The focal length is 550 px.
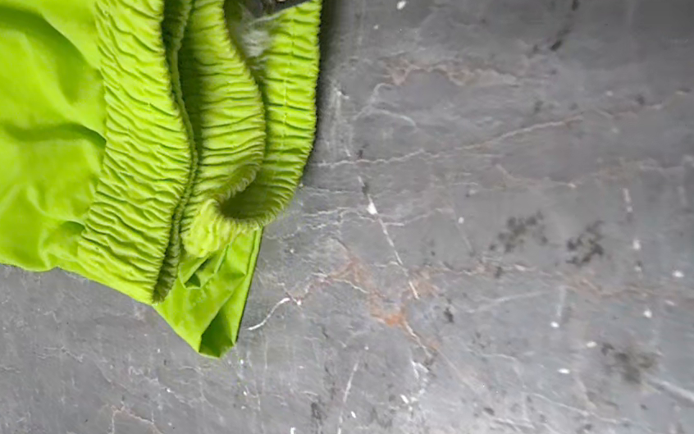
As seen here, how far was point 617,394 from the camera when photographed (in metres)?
0.164

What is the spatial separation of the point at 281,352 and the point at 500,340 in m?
0.104

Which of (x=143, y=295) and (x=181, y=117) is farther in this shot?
(x=143, y=295)

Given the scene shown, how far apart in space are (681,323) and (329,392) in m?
0.131

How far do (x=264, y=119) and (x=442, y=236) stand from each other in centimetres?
7.7

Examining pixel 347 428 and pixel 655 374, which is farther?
pixel 347 428

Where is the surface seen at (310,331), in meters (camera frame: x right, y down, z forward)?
(-0.017, 0.046, 0.237)

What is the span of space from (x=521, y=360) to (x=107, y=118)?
17.1 centimetres

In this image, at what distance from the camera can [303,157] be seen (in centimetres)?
22.3

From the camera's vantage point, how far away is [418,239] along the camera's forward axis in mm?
201

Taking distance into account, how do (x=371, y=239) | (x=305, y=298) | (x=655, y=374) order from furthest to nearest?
(x=305, y=298), (x=371, y=239), (x=655, y=374)

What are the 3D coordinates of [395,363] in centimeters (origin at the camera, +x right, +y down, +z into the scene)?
(1.7, 5.2, 21.0)

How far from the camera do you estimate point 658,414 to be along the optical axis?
15.8cm

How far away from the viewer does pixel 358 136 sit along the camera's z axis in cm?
21.3

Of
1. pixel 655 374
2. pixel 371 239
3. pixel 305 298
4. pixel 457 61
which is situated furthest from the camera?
pixel 305 298

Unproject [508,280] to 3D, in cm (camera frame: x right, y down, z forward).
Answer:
(5.0, 1.9, 18.1)

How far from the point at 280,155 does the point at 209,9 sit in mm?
58

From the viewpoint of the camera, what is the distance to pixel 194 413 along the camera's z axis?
0.294 m

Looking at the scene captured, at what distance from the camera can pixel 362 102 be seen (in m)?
0.211

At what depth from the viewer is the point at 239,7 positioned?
19.7cm

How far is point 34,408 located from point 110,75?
35.7 cm

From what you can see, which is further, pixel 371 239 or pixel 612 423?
pixel 371 239

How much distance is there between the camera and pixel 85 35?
22.3 cm
